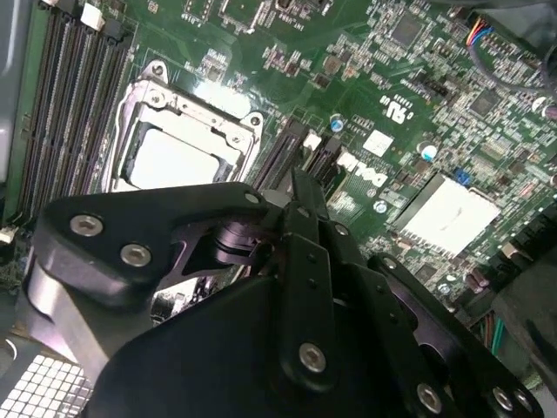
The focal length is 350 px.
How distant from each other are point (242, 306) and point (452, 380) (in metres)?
0.06

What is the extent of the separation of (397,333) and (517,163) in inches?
6.61

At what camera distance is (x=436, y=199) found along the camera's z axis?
0.20 m

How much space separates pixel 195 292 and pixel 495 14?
242mm

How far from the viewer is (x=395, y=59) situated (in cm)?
17.1

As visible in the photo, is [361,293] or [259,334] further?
[361,293]

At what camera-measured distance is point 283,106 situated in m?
0.18

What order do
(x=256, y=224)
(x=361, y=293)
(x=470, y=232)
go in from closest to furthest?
(x=361, y=293) → (x=256, y=224) → (x=470, y=232)

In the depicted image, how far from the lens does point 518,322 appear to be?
19.9 centimetres

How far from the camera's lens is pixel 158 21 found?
0.16 m

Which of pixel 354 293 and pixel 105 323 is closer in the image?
pixel 105 323

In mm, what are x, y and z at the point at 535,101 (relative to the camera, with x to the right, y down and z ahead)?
(137, -55, 180)

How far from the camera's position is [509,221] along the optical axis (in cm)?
21.9

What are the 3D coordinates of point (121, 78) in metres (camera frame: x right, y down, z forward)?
(-0.081, -0.066, 0.177)

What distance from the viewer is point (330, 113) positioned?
0.609ft

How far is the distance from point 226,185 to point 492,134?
0.16 meters

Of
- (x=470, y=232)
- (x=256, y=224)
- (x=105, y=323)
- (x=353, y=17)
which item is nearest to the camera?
(x=105, y=323)

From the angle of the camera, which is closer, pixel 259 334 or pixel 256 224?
pixel 259 334

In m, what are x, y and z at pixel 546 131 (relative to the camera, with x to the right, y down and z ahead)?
(0.149, -0.041, 0.189)

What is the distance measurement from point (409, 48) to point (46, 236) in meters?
0.17

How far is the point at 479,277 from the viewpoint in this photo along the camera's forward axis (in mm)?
234

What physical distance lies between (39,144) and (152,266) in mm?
174

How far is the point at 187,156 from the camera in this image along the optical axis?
0.19 m
